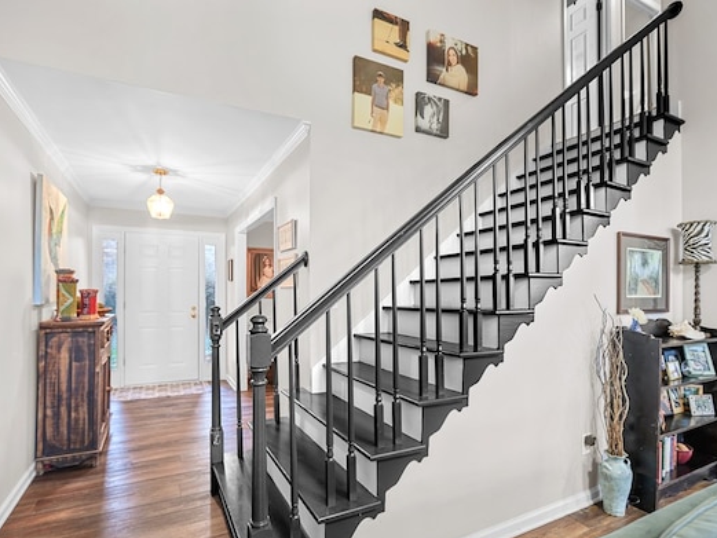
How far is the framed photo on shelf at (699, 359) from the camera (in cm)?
282.2
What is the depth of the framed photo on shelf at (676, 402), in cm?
283.6
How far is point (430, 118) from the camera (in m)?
2.988
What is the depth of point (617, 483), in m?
2.344
